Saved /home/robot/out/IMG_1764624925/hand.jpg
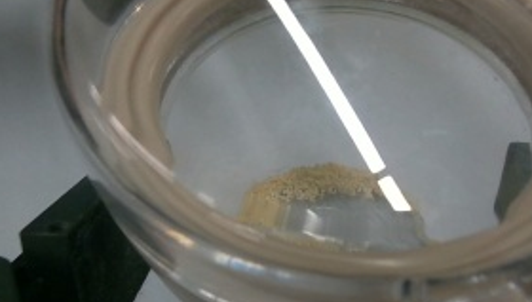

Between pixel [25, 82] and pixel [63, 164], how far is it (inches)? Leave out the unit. 2.3
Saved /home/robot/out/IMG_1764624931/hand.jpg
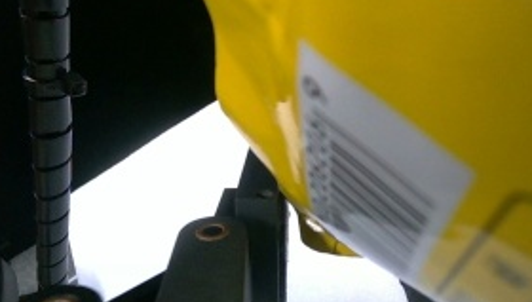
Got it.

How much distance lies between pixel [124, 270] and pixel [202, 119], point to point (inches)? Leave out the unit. 5.7
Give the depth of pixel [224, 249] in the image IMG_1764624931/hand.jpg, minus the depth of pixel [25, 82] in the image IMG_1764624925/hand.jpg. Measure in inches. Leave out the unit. -5.2
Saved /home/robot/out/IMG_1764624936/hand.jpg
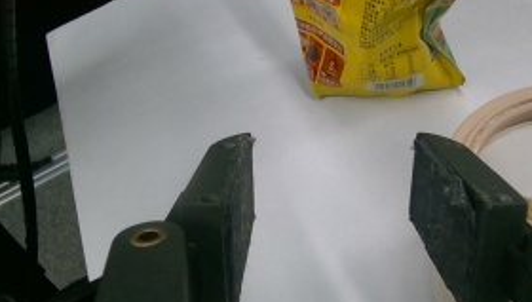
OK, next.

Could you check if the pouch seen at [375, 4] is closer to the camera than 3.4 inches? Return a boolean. False
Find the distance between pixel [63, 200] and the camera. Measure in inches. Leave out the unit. 49.2
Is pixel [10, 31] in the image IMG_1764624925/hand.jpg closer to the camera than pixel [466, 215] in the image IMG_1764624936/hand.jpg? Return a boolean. False
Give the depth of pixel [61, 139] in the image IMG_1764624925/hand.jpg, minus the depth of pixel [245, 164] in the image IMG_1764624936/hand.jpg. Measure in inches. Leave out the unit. 3.4
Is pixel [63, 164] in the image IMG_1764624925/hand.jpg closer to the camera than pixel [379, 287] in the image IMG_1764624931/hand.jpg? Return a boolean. True
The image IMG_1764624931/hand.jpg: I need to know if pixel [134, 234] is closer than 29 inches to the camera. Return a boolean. True
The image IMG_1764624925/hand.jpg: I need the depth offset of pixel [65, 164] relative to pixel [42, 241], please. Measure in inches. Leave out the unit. 4.2
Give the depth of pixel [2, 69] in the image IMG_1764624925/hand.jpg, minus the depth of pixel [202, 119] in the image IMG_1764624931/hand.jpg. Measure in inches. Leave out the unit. -6.3
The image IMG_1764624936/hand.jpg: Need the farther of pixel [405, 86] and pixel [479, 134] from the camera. pixel [405, 86]
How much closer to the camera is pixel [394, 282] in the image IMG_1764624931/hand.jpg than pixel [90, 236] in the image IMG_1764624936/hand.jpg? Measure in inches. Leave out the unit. 2.1
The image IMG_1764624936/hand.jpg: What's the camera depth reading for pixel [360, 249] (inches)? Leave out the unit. 8.3
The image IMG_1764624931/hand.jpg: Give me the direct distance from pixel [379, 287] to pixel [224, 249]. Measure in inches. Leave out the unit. 6.5
